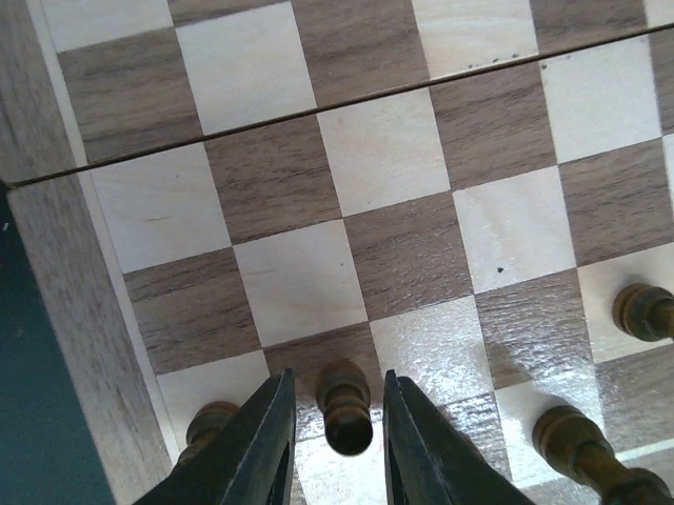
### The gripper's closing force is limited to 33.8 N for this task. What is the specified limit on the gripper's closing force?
33.8 N

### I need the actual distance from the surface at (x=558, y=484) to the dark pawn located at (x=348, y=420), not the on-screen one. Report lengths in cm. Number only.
7.9

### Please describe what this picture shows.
A black two-fingered gripper is positioned around a dark brown chess piece on a wooden chequered board, with other dark pieces nearby.

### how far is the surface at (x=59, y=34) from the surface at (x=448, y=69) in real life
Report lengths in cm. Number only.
10.0

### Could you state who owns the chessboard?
The photo cannot show that.

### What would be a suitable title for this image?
Gripper Over a Wooden Chessboard

